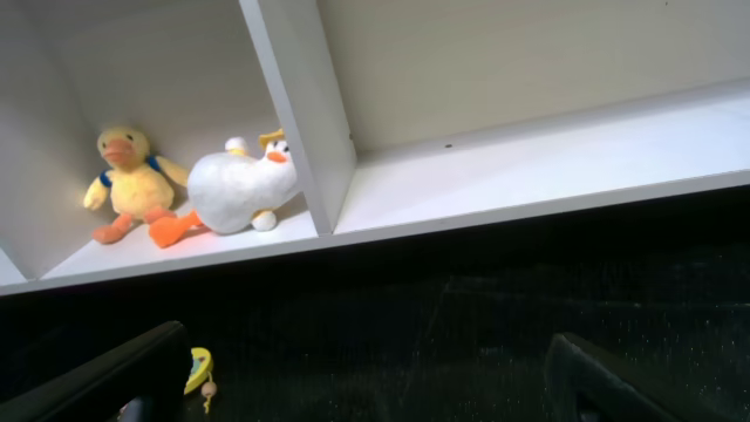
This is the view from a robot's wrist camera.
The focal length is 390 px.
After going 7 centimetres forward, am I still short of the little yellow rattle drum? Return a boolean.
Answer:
True
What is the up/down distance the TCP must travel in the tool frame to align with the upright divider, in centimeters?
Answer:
Up 0.8 centimetres
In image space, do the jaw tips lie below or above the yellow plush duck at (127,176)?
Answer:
Below
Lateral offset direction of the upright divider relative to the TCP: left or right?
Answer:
Left
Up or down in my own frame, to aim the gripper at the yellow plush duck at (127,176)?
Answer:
Down
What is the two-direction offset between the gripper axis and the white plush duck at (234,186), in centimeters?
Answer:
Left 12.8 centimetres and down 6.6 centimetres
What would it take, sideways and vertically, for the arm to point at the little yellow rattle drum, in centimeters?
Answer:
Left 15.1 centimetres and down 20.2 centimetres
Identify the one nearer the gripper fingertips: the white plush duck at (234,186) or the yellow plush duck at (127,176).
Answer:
The white plush duck
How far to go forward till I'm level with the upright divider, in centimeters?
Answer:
Approx. 22.1 centimetres
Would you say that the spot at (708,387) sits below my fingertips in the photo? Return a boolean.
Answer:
True
